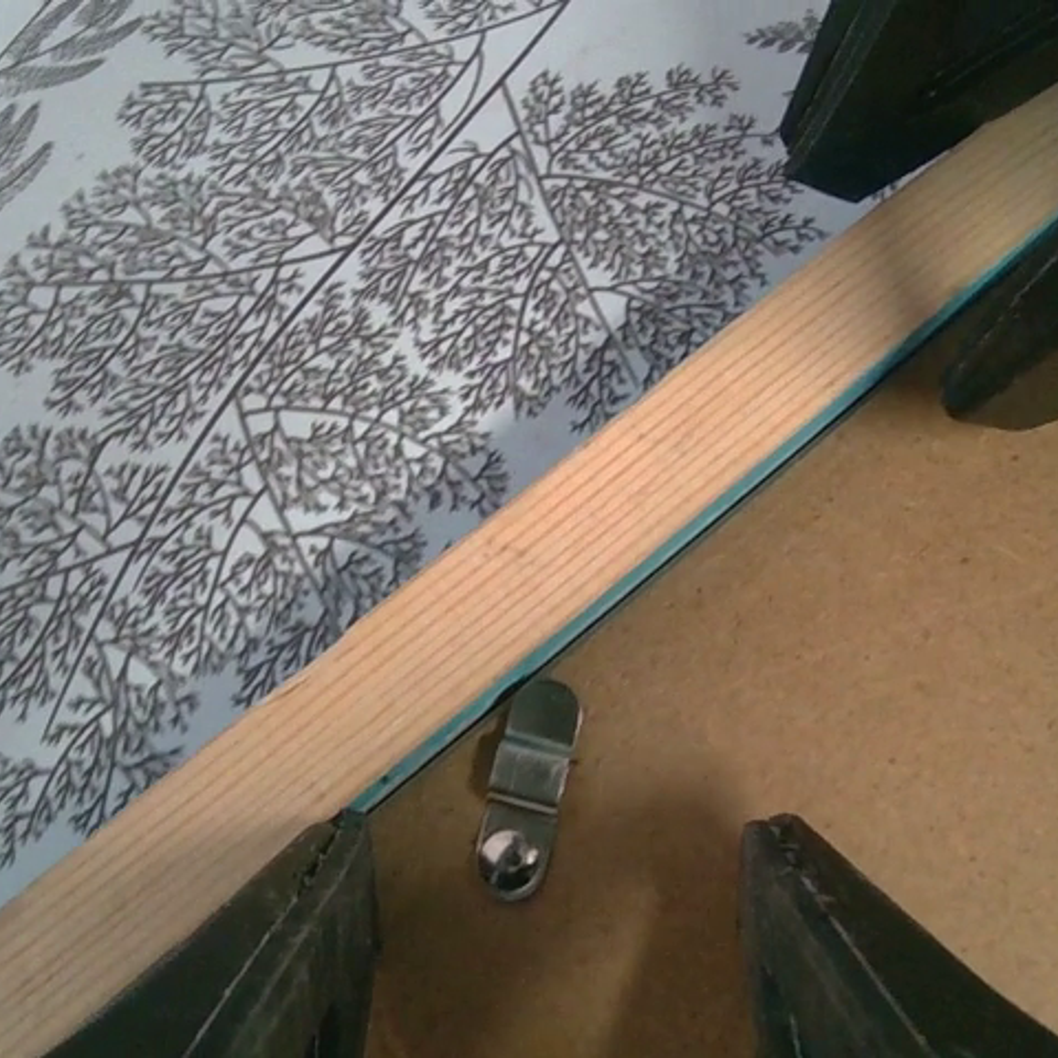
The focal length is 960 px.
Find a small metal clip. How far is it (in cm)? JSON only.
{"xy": [534, 754], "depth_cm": 10.1}
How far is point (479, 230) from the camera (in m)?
0.135
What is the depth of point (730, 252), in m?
0.132
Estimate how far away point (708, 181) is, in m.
0.136
